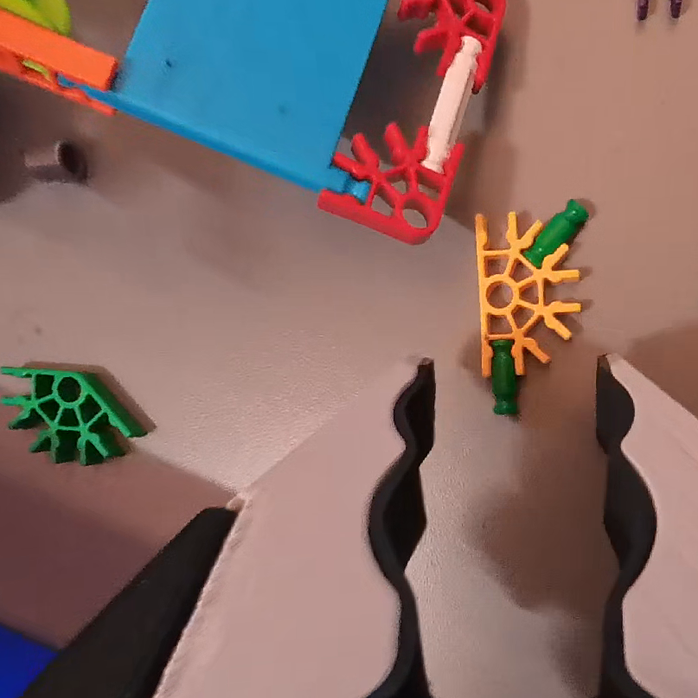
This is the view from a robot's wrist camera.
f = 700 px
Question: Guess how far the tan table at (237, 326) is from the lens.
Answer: 18.9 cm or so.

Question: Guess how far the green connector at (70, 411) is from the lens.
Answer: 19.9 cm or so.

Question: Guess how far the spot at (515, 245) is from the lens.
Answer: 16.2 cm or so.

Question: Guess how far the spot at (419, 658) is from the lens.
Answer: 7.1 cm or so.

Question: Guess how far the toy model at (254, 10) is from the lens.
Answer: 15.2 cm or so.

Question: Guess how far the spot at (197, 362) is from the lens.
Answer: 19.3 cm or so.

